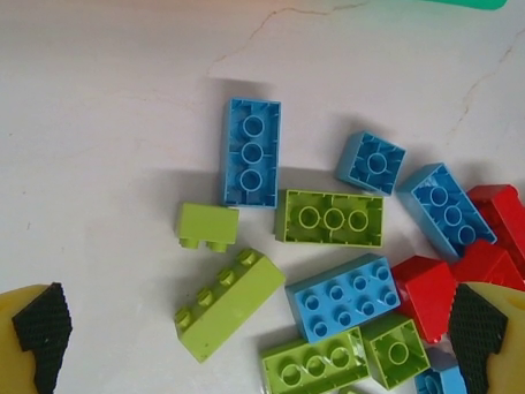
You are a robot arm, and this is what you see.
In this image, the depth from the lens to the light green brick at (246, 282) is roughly 24.7 centimetres.
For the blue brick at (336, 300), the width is 3.5 centimetres.
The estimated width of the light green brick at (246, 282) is 2.7 centimetres.
